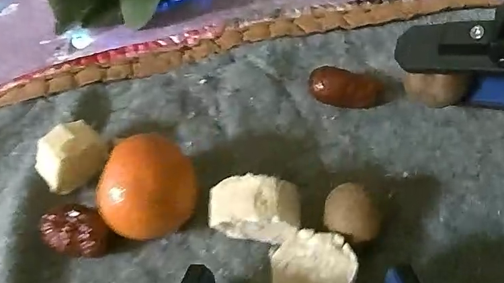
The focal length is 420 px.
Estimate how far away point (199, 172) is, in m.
0.157
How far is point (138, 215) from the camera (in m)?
0.122
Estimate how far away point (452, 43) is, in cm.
12.8
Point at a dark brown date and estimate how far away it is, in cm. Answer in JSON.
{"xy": [336, 86], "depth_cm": 17.0}
